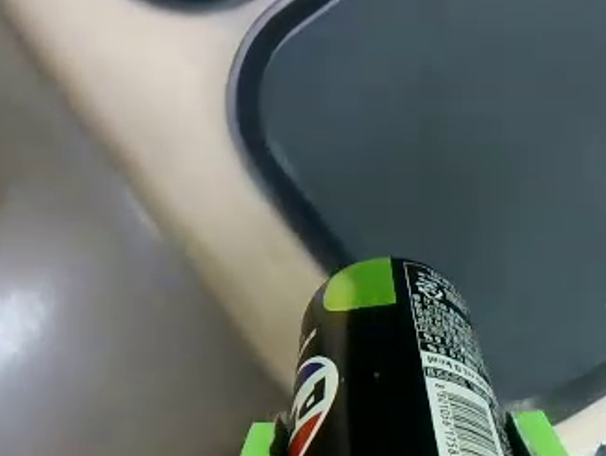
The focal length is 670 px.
farther from camera: the surface at [170, 120] or the can at [408, 421]?
The surface at [170, 120].
how about the surface at [147, 436], is it farther than 30 cm from the camera
(Y/N)
Y.
For my depth test, please say which of the surface at [575, 69] and the surface at [136, 241] is the farther object.
The surface at [136, 241].
I want to know how far the surface at [551, 272] is from the camera.
Approx. 33.5 cm.
How far apart, point to point, are the can at [408, 421] and the surface at [551, 272]?
Approx. 24.6 cm.
What's the camera depth reading for the surface at [171, 276]?
Approx. 35.4 cm.
How far into the scene is the surface at [279, 138], counting from the camera?
Approx. 32.6 cm.
